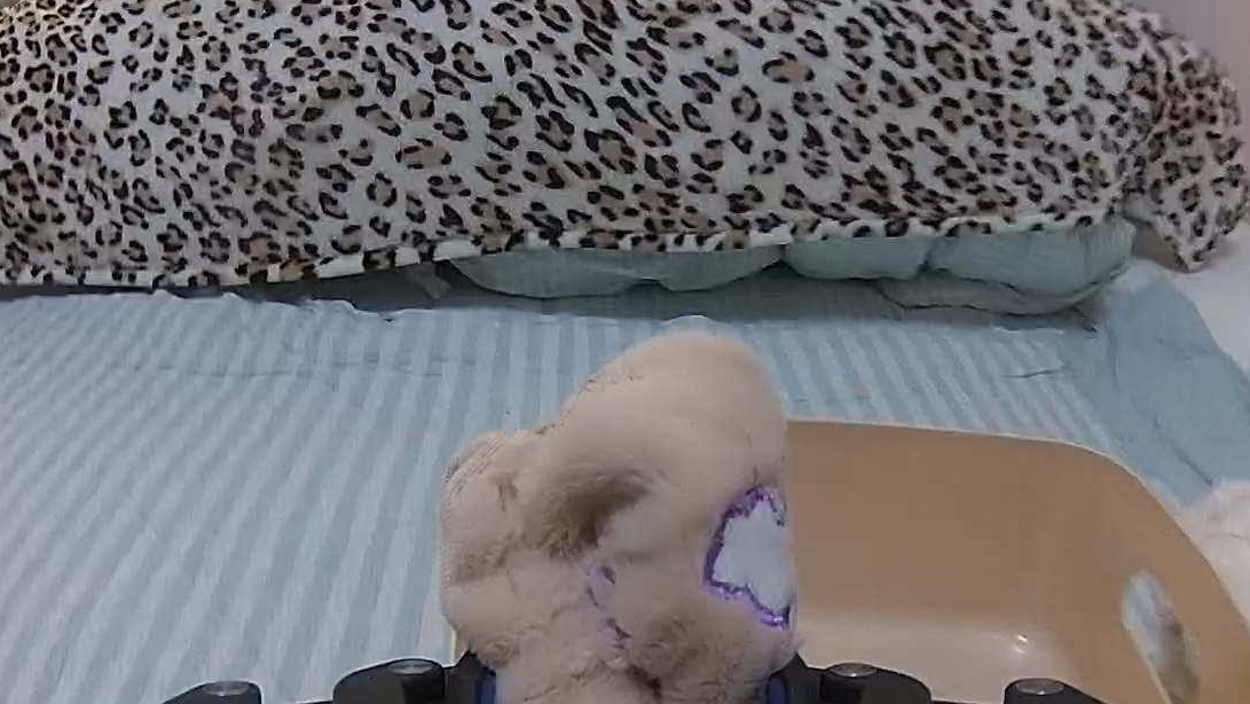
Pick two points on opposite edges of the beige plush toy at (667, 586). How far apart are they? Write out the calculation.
Real size ~ 5.2 cm
Edge pixels: (441, 601), (797, 579)
Apparent size = sqrt((797 - 441)**2 + (601 - 579)**2) = 357 px
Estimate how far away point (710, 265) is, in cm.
75.3
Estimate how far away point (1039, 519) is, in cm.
39.6
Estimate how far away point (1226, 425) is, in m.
0.61
